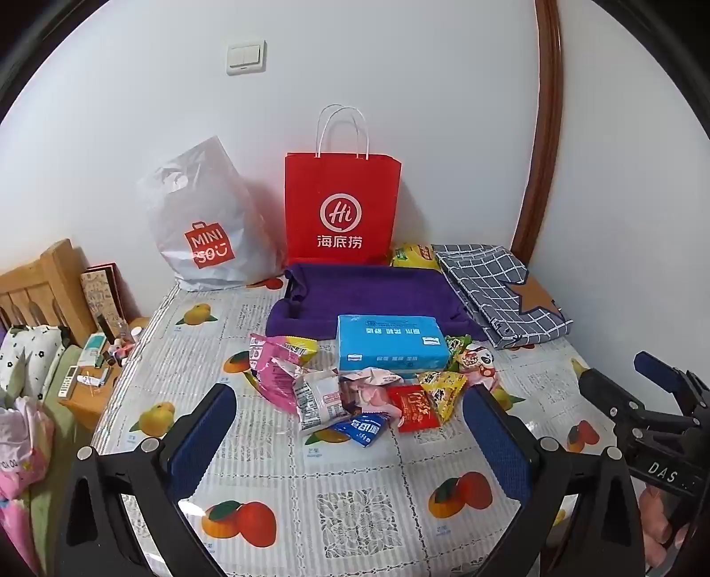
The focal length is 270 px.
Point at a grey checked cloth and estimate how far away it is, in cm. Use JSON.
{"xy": [477, 271], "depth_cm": 63.3}
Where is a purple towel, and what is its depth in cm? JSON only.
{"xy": [321, 293], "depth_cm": 55.8}
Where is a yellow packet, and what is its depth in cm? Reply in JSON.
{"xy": [444, 385], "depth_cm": 32.8}
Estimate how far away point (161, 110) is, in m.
0.39
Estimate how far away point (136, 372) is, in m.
0.34
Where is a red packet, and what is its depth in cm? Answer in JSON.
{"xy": [410, 397], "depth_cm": 33.3}
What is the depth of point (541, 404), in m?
0.34
